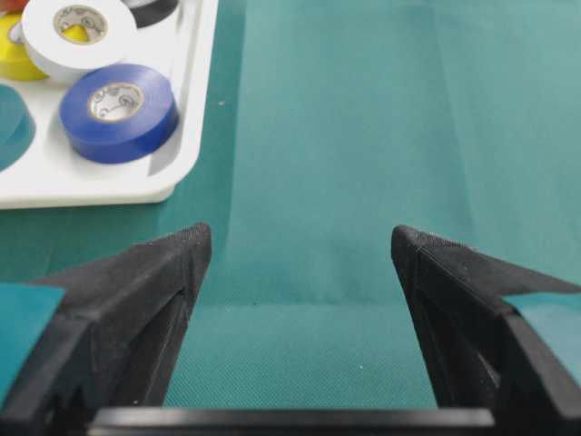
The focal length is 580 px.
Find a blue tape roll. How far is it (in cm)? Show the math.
Location: (120, 115)
Opposite edges: (65, 131), (172, 95)
Apparent span = √((172 − 65)² + (131 − 95)²) = 113 px
Physical span ≈ 7.2 cm
Depth = focal length × physical span / apparent span = 580 × 7.2 / 113 = 37.0 cm
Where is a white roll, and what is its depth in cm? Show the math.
Location: (64, 58)
Opposite edges: (24, 41), (133, 41)
Apparent span = 133 − 24 = 109 px
Physical span ≈ 7.2 cm
Depth = focal length × physical span / apparent span = 580 × 7.2 / 109 = 38.3 cm
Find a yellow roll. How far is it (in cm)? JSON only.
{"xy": [16, 67], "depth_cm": 41.7}
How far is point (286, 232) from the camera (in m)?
0.333
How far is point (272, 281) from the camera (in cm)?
31.5
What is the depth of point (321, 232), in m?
0.332
